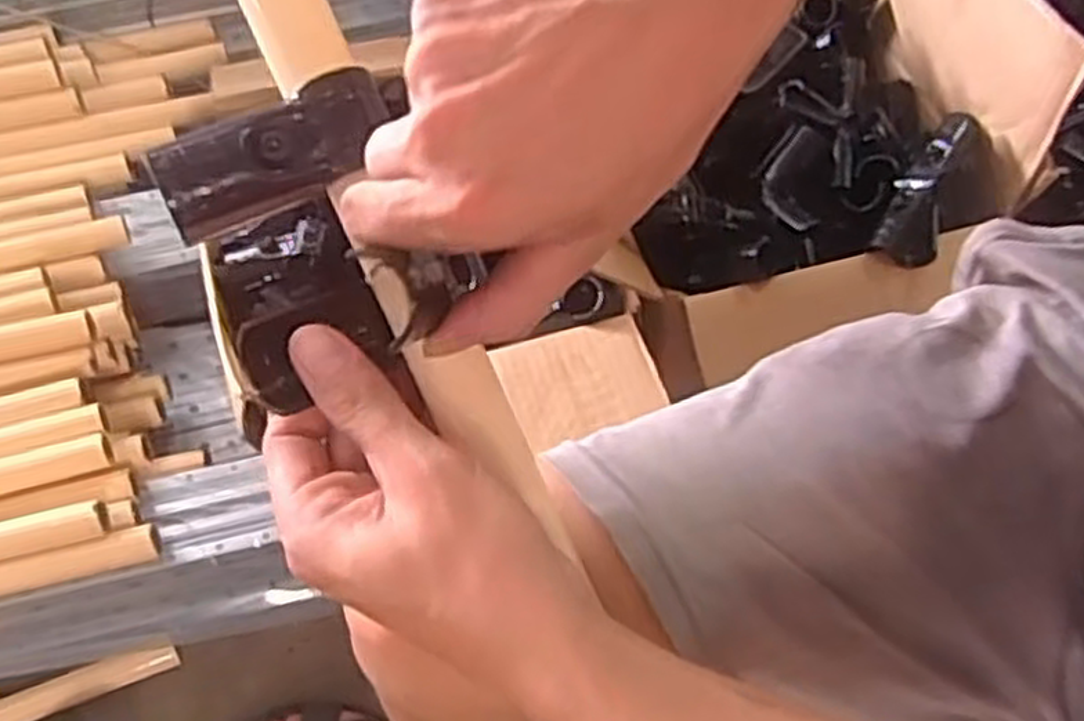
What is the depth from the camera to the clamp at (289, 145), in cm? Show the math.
Opposite edges: (162, 199), (406, 96)
Real size across the view: about 8.8 cm
Apparent size = sqrt((406 - 162)^2 + (199 - 96)^2) = 265 px
Focal length: about 1000 px
Distance from the camera = focal length * real size / apparent size = 1000 * 8.8 / 265 = 33.2 cm
